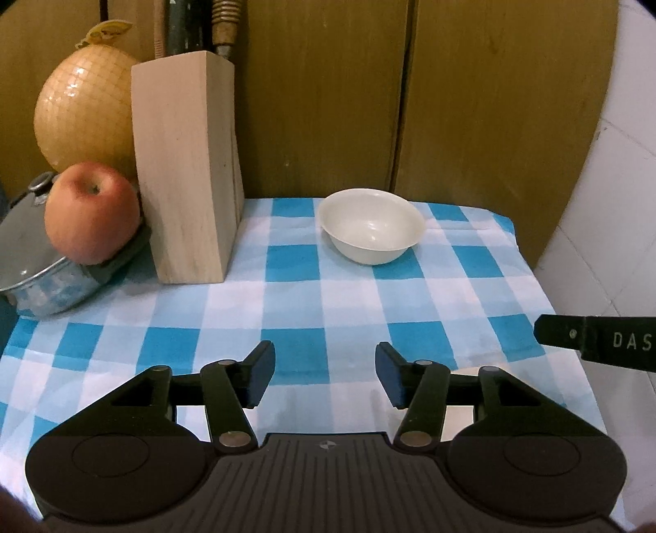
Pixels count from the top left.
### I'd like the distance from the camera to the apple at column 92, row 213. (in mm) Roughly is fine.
160mm

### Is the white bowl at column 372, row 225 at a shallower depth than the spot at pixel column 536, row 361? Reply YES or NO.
NO

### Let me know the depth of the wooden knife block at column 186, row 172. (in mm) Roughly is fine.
226mm

